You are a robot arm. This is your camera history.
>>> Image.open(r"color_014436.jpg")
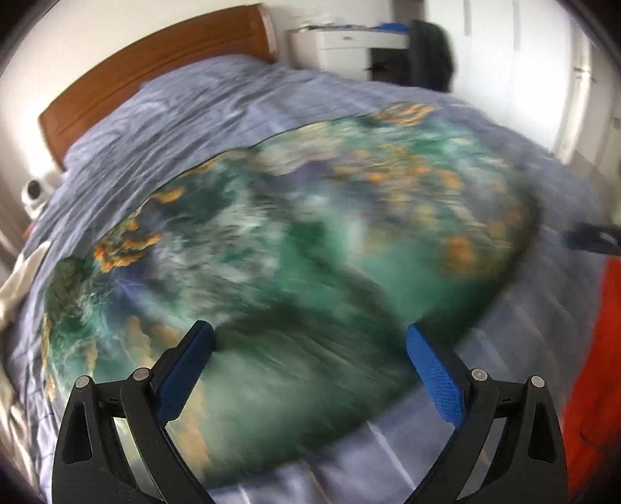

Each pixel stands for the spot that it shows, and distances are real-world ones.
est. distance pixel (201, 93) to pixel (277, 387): 126 cm
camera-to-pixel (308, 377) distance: 11 cm
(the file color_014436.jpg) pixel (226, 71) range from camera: 94 cm
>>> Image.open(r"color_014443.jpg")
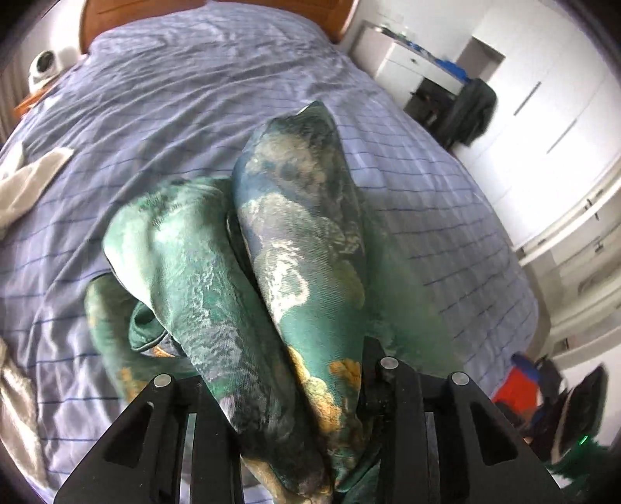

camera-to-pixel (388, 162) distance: 47 cm
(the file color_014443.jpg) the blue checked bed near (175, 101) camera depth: 37 cm
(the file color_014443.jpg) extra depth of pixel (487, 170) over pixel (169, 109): 130 cm
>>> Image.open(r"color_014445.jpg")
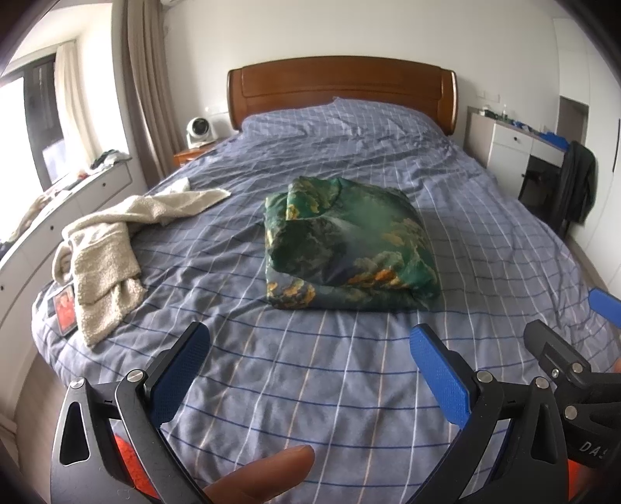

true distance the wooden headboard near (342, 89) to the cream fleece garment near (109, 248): 171 cm
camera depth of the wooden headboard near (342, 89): 142 cm
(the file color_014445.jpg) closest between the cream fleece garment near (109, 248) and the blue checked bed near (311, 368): the blue checked bed
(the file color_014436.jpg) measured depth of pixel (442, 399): 7 cm
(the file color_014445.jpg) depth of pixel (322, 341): 32 cm
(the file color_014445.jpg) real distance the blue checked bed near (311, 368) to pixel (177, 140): 237 cm
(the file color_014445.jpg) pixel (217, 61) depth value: 142 cm
